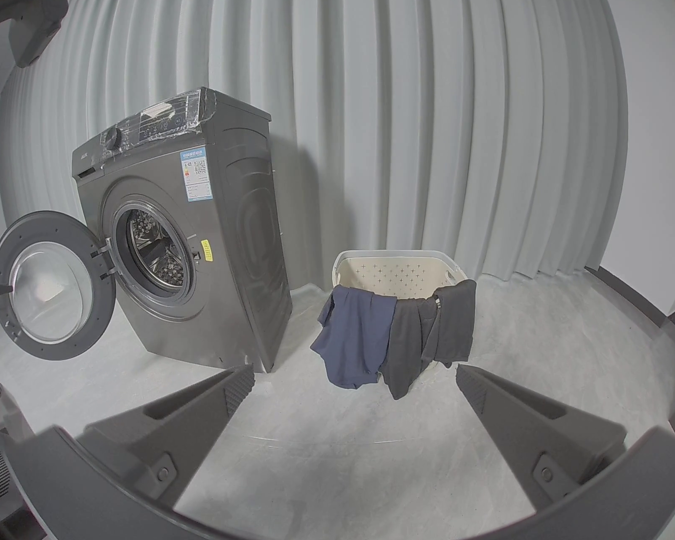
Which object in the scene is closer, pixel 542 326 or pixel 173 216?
pixel 173 216

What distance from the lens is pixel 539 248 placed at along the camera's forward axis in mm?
1000

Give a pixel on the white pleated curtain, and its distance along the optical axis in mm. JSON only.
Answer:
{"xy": [417, 103], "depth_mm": 701}

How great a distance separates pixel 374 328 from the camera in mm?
547

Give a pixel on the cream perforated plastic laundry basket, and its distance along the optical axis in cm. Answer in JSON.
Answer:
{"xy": [400, 271], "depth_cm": 77.4}

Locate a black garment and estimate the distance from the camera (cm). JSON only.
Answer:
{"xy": [434, 330], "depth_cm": 54.2}

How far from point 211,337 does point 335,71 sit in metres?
1.10

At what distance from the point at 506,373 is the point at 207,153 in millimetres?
1098

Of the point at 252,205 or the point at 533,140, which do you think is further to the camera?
the point at 533,140

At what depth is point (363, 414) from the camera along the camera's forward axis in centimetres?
58.7

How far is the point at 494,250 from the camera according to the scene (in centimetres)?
108.0

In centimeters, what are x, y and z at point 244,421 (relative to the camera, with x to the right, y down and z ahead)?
(-28.7, 46.2, 56.9)

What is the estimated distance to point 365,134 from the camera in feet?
2.63

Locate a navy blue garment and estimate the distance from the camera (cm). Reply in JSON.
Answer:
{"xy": [353, 333], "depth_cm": 55.8}

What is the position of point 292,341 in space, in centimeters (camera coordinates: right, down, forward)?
(-18.2, 29.1, 86.8)

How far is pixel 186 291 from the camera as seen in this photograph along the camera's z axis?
1.818ft

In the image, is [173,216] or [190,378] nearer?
[173,216]

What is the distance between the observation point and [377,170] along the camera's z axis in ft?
2.77

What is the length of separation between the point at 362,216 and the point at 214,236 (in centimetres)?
67.9

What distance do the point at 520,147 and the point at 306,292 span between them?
1355mm

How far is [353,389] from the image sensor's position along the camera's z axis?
0.67 metres
